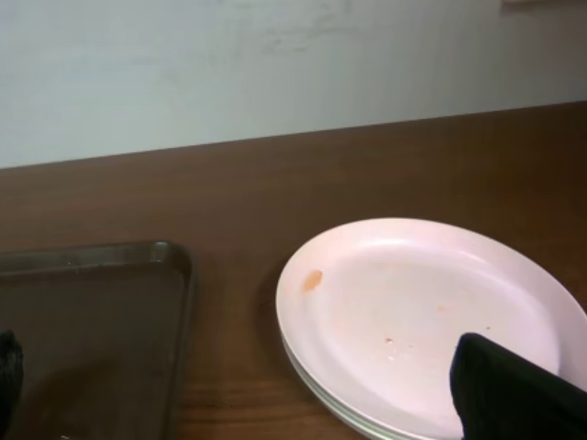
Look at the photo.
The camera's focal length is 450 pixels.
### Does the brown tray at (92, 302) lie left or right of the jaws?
left

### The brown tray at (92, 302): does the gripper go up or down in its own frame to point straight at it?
down

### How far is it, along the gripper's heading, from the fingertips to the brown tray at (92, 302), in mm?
222 mm

